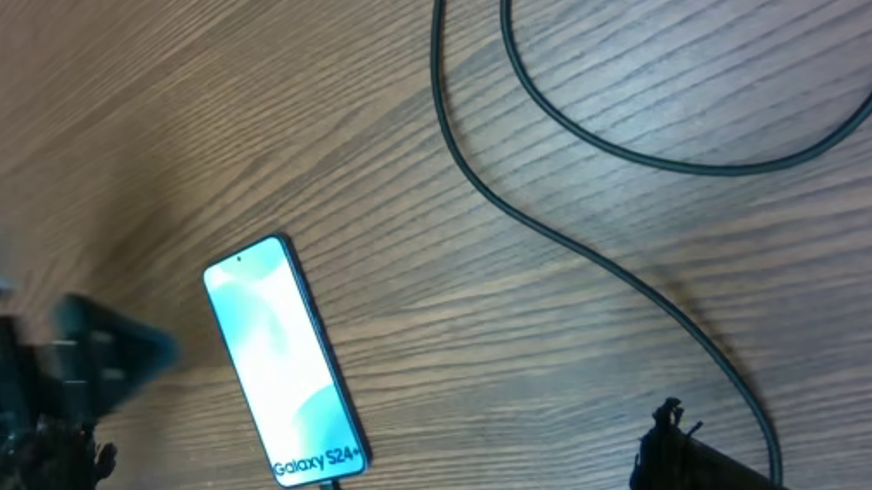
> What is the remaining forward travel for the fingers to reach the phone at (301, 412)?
21.3 centimetres
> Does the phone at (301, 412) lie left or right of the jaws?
left
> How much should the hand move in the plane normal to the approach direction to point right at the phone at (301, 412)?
4.4 centimetres left and 17.6 centimetres down
